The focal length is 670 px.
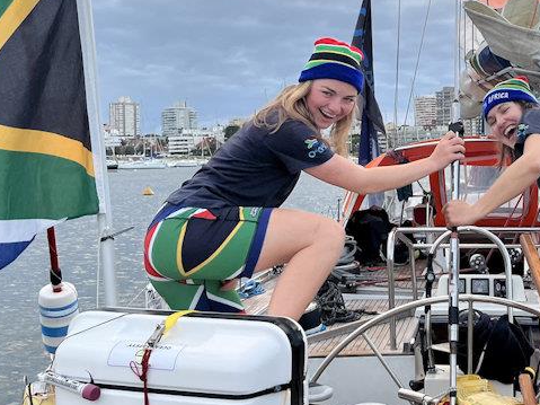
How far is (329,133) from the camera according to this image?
2.99 meters

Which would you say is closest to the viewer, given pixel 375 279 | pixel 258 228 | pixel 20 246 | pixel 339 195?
pixel 258 228

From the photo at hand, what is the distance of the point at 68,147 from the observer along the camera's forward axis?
12.2ft

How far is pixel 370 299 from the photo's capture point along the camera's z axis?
7961mm

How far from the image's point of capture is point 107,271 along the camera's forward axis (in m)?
3.61

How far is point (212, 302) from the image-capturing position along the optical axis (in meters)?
2.65

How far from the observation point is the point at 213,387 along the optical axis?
1859mm

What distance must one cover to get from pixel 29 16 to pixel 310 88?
5.91 ft

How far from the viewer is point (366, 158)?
14145 mm

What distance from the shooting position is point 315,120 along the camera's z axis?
2.70 m

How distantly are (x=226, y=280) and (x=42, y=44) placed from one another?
1896 mm

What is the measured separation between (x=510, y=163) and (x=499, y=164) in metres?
0.11

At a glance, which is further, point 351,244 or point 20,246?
point 351,244

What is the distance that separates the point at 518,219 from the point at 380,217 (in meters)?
3.43

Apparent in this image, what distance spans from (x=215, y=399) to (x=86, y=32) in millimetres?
2550

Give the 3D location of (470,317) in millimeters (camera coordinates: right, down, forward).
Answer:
(990, 567, 3273)

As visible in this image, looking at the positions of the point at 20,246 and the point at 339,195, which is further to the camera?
the point at 339,195

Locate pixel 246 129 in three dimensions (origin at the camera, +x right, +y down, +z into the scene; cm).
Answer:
(-9, -29, 269)

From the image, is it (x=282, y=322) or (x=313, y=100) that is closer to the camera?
(x=282, y=322)

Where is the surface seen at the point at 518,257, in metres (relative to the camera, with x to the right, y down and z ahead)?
(2.67, 0.59, 7.10)

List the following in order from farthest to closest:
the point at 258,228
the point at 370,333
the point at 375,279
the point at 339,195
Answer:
the point at 339,195
the point at 375,279
the point at 370,333
the point at 258,228

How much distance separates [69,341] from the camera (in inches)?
83.3

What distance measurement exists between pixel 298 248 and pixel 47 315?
2.31m
